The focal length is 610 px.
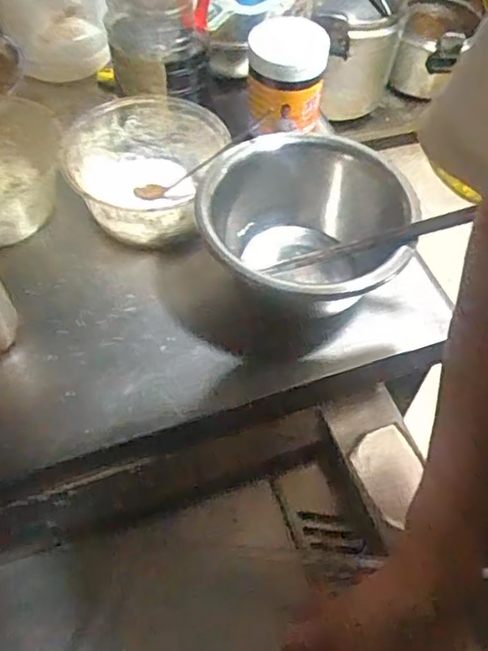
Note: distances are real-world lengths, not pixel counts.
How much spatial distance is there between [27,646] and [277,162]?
0.466 m

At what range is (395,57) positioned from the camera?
192.7 cm

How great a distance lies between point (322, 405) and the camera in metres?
0.582

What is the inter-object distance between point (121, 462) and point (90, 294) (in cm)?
16.7

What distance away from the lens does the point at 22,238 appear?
63.7 cm

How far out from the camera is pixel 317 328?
1.859 ft

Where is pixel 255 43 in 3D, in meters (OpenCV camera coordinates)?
(0.011, -0.296, 0.629)

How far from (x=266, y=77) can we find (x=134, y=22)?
6.27 inches

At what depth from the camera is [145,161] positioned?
0.700 meters

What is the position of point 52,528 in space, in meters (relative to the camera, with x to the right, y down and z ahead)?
(-0.166, 0.175, 0.547)

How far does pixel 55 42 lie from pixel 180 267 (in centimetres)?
37.3

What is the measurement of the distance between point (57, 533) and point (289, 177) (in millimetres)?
392

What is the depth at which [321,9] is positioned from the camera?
5.865 ft

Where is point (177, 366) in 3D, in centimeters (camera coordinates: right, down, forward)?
(-5.9, 3.6, 55.2)

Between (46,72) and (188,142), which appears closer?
(188,142)

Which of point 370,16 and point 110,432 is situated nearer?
point 110,432

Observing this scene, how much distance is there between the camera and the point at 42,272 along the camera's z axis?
0.614 meters

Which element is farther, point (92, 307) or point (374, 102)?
point (374, 102)

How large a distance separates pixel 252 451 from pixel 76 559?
17.7 cm

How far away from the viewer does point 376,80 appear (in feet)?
6.421

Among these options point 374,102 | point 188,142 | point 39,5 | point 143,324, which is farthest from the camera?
point 374,102

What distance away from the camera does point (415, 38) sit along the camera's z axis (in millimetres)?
1902

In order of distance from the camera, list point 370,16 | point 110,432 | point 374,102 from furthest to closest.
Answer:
point 374,102, point 370,16, point 110,432
